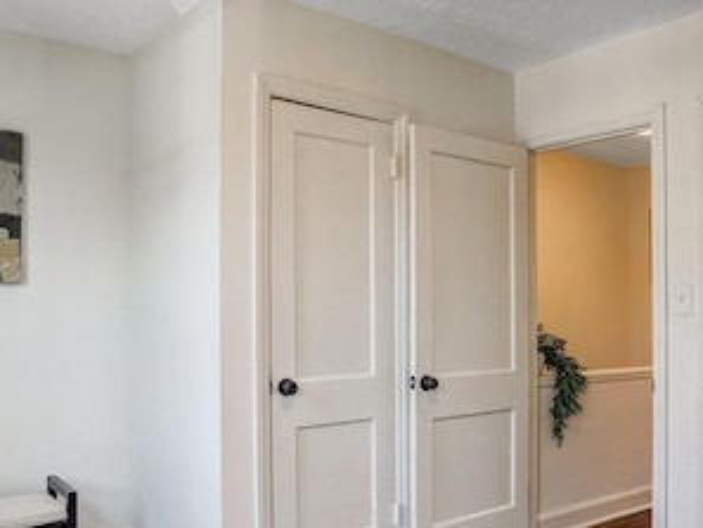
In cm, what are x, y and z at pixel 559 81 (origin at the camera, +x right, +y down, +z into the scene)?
(109, -94, 368)

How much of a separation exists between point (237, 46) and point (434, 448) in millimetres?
1979

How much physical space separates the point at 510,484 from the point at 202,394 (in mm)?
1677

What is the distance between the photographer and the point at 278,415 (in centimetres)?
302

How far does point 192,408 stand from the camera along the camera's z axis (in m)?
3.15

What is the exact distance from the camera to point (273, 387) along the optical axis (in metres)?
3.02

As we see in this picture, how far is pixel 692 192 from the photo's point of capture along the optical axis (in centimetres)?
300

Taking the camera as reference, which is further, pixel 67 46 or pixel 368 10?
pixel 67 46

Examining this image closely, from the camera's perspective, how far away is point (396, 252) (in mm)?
3391

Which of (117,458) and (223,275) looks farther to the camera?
(117,458)

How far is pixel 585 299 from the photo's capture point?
16.2ft

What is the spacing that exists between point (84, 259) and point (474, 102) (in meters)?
2.15

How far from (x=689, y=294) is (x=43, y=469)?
10.3 feet

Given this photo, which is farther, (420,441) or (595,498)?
(595,498)

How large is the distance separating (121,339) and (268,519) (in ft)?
4.62

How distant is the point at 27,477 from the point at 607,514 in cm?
318

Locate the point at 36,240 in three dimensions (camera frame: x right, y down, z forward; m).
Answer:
(-1.50, -0.11, 3.71)

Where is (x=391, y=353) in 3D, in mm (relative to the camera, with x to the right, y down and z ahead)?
(203, 427, 3372)

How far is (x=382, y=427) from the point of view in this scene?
3304 mm

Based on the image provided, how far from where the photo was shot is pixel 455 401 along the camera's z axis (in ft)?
11.3

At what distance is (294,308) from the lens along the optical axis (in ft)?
10.2
